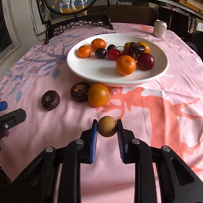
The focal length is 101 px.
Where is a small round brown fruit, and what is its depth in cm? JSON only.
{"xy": [107, 126], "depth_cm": 10.5}
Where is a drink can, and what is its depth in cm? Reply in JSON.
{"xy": [160, 28], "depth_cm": 34.5}
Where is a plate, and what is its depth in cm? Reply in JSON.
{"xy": [92, 68], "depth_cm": 22.8}
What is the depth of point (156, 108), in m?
0.163
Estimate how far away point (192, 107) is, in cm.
15.3
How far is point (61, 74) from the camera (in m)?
0.234
